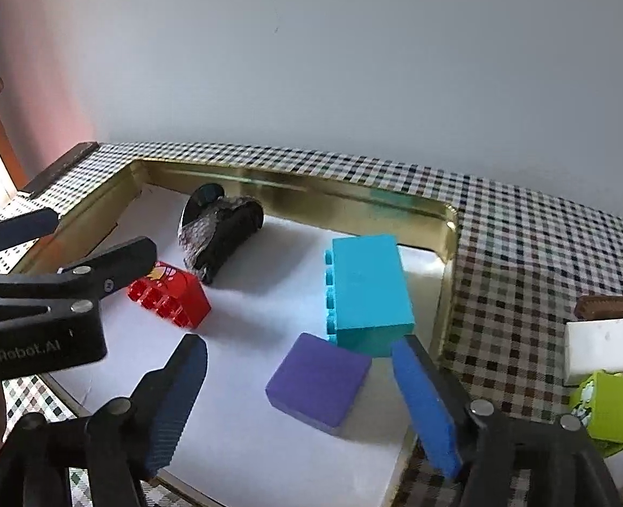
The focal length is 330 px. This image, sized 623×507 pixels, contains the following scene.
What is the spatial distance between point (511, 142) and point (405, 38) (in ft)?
0.460

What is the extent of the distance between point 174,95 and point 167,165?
18.8cm

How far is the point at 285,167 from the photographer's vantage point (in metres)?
0.327

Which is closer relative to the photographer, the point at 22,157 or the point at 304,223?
the point at 304,223

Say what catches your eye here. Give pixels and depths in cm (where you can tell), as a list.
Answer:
- turquoise brick (370, 294): 15.5 cm
- gold tin tray (448, 270)
- purple block (319, 383): 13.6 cm
- red studded brick (171, 295): 16.8 cm

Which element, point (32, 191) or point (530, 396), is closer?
point (530, 396)

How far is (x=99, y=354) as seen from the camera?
78 millimetres

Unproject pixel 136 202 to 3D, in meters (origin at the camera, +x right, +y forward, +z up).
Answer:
(-0.165, 0.279, 0.048)

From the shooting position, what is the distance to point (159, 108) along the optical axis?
0.403 metres

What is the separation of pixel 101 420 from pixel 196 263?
0.140 metres

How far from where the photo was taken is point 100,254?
106 millimetres

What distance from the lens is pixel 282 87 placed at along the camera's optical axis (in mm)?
325

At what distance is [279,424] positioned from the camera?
0.142 m

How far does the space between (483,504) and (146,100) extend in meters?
0.525

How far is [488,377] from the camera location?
153mm

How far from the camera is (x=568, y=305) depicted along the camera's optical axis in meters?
0.178

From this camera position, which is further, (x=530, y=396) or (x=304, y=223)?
(x=304, y=223)

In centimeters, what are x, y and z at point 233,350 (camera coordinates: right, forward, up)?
(-4.3, 17.4, -5.4)
